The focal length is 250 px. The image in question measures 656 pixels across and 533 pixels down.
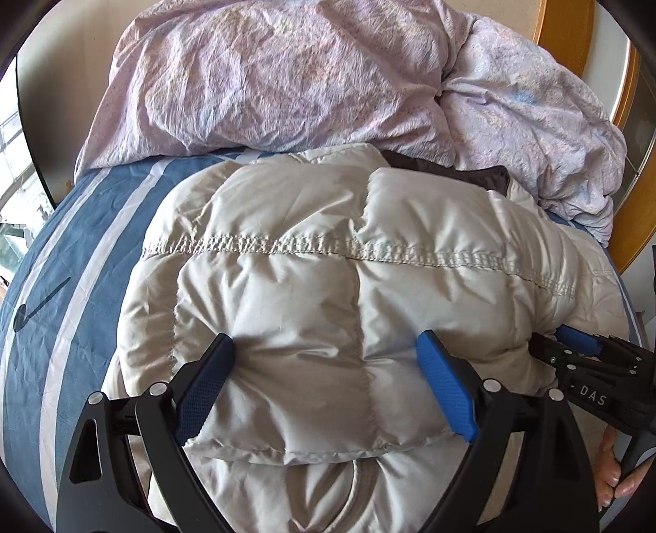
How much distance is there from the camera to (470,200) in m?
0.140

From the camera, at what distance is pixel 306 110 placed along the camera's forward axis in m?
0.242

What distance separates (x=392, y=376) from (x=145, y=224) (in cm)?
25.5

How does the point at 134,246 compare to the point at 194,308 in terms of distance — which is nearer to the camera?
the point at 194,308

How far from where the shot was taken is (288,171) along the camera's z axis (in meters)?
0.151

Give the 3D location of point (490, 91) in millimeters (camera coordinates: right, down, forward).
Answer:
(242, -259, 246)

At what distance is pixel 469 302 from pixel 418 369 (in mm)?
42

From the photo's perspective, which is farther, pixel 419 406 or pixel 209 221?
pixel 209 221

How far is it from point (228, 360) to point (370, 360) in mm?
61

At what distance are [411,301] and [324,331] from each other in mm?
41

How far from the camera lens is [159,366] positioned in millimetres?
95

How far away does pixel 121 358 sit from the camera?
0.306 feet

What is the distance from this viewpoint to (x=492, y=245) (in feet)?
0.405

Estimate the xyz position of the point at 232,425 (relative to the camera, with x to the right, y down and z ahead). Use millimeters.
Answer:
(-39, 65, 84)

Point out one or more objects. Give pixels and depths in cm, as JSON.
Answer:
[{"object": "crumpled pink duvet", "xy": [287, 78], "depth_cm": 22.2}, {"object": "cream quilted puffer jacket", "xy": [311, 295], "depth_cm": 10.9}]

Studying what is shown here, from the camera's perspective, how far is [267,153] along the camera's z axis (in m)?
0.293

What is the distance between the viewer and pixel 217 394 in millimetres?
84

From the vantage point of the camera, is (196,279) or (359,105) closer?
(196,279)
